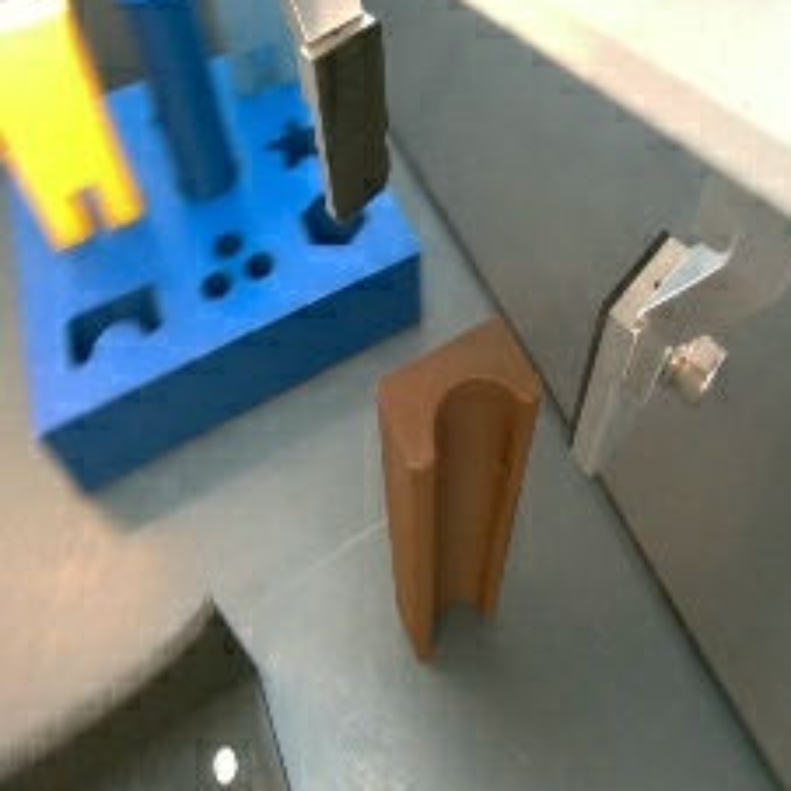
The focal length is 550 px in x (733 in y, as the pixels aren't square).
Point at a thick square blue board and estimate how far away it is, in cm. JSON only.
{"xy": [138, 393], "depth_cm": 30.0}
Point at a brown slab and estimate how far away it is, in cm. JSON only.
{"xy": [456, 421], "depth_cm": 18.8}
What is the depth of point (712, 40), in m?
0.078
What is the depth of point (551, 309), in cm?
35.5
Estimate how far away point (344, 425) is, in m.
0.348
